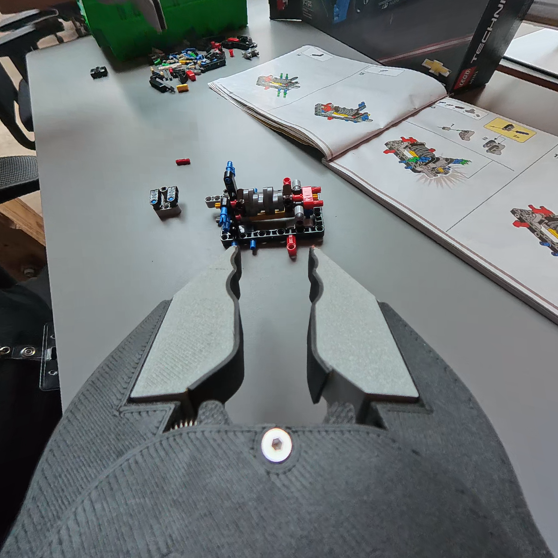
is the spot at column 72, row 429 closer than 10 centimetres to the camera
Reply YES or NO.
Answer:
YES
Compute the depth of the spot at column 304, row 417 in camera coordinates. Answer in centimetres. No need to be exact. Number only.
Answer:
15
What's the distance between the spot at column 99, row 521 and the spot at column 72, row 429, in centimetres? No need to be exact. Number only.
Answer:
2
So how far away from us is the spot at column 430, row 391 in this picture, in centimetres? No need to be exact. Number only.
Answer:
7
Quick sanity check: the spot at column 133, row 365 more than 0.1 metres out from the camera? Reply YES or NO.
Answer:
NO
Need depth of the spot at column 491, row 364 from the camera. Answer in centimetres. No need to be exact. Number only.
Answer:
16
